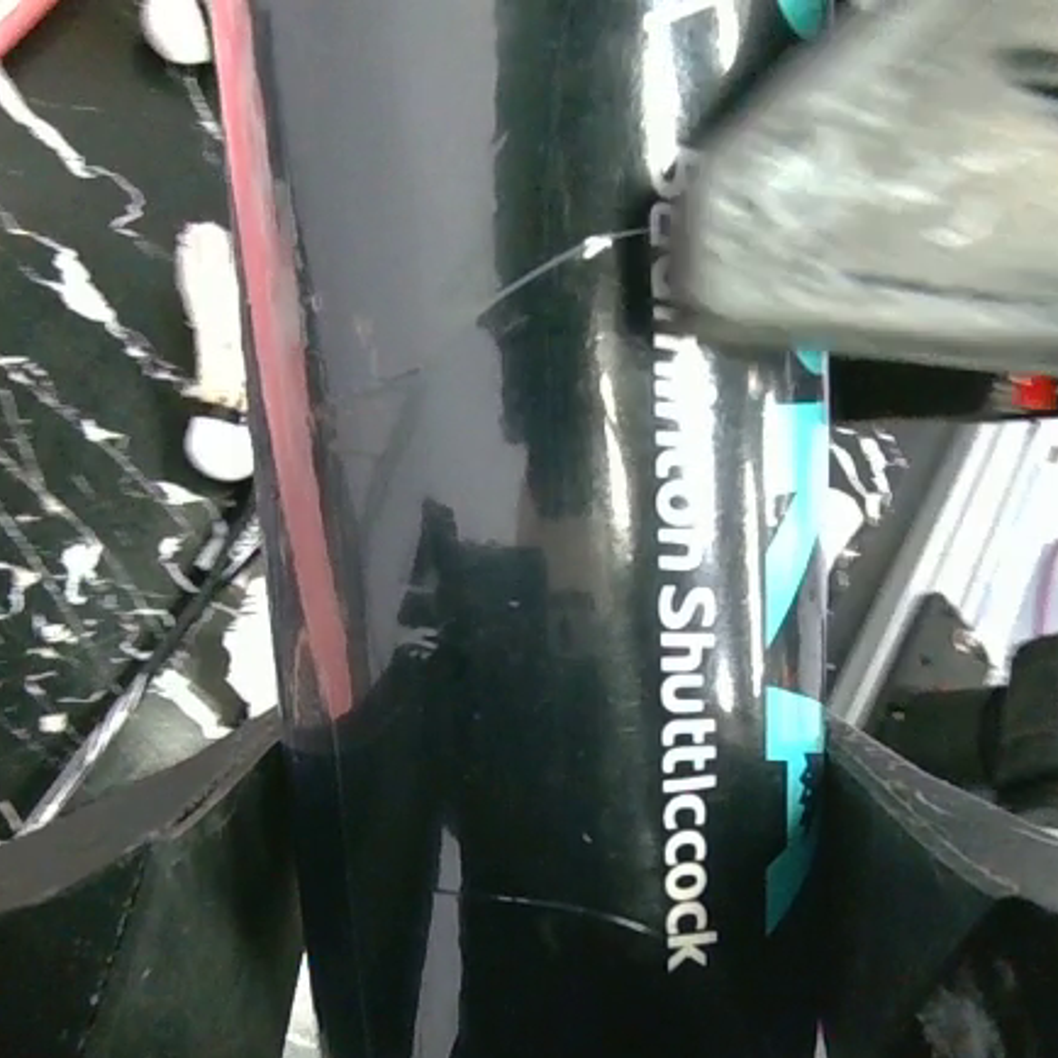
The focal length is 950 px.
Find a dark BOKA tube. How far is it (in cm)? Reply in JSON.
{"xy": [544, 505], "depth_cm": 8.7}
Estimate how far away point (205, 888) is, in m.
0.074
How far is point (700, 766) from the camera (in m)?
0.095
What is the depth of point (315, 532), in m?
0.096
